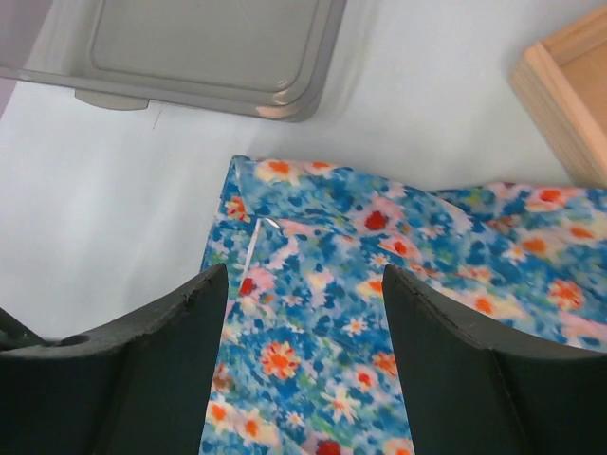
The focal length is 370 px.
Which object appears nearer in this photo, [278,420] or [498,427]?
[498,427]

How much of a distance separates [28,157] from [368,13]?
1.556 feet

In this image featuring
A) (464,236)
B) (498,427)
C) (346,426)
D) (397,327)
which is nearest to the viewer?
(498,427)

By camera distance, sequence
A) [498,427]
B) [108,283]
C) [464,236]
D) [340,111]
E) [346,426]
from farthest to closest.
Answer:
[108,283] > [340,111] > [346,426] > [464,236] > [498,427]

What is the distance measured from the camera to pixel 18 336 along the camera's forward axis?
29.5cm

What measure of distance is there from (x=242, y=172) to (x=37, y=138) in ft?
1.20

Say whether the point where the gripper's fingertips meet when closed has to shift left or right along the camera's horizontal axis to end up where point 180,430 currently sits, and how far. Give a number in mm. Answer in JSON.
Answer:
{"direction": "left", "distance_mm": 32}

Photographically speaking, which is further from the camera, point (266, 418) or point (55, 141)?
point (55, 141)

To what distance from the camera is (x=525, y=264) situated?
0.988ft

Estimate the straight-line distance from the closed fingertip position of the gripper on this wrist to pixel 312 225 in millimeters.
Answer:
222

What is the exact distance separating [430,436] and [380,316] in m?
0.27

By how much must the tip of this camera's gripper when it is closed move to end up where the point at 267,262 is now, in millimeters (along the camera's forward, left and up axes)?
(239, 40, -17)

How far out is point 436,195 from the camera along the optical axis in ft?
1.16

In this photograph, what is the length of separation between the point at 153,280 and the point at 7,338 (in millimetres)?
158

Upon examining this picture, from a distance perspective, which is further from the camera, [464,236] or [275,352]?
[275,352]

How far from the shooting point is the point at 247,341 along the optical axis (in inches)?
15.11

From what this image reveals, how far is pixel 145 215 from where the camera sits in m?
0.44

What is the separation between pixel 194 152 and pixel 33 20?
0.32m

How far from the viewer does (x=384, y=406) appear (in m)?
0.34

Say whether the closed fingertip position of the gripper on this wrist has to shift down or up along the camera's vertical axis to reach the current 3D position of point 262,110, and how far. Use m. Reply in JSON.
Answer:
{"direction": "up", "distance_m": 0.130}

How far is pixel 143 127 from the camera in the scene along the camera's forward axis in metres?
0.45

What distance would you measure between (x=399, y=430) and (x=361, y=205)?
0.21 metres

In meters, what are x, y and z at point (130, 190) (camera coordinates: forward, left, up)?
(0.451, 0.217, 0.049)

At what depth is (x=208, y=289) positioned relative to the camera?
0.12m

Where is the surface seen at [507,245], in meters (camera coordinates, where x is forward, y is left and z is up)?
(0.306, -0.166, -0.012)

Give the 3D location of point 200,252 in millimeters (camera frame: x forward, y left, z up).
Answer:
(419, 121, -25)

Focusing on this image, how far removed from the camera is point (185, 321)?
99 millimetres
